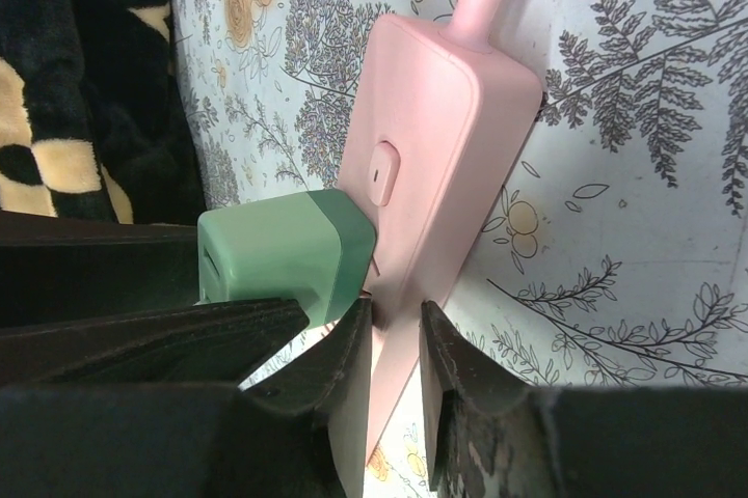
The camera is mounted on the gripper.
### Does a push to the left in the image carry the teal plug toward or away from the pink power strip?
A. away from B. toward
A.

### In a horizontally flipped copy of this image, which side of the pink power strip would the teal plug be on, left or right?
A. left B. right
B.

